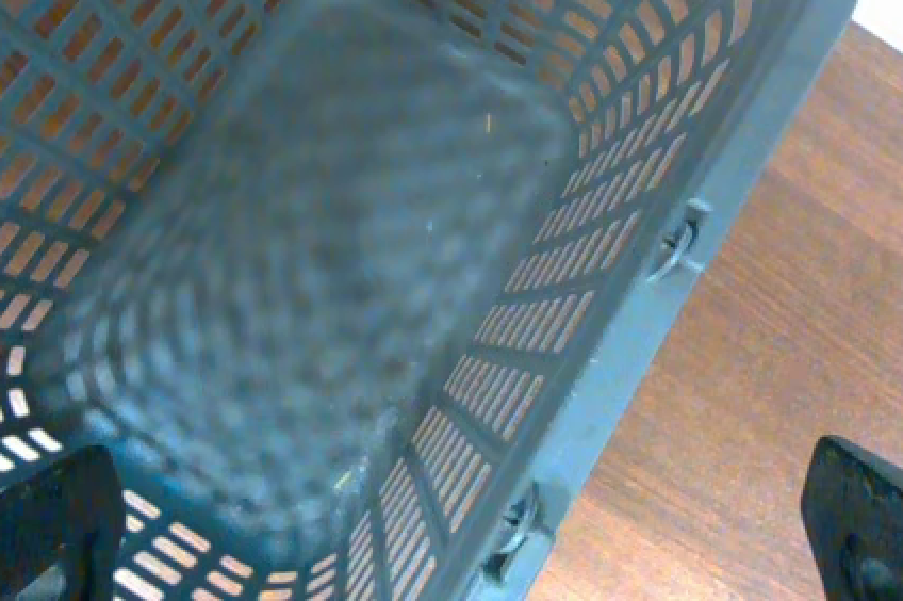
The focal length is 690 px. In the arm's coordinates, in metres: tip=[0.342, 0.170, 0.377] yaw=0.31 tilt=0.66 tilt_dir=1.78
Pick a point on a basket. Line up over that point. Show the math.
Basket: pixel (284, 131)
Spot straight below the gripper: (421, 398)
Gap right in the picture: about -0.100 m
Gap up in the picture: about 0.180 m
Picture right, in the arm's axes = (cos(yaw), sin(yaw)) = (cos(0.31), sin(0.31)) = (0.952, 0.305)
Picture up, in the arm's axes = (-sin(yaw), cos(yaw)) = (-0.305, 0.952)
Move = gap right * picture right + gap up * picture up = -0.100 * (0.952, 0.305) + 0.180 * (-0.305, 0.952) = (-0.150, 0.141) m
New position = tip + move = (0.342, 0.170) + (-0.150, 0.141) = (0.192, 0.311) m
Length of the move = sqrt((-0.150)^2 + 0.141^2) = 0.206 m
Lined up before moving (within 0.02 m)? 0.206 >= 0.02, so no
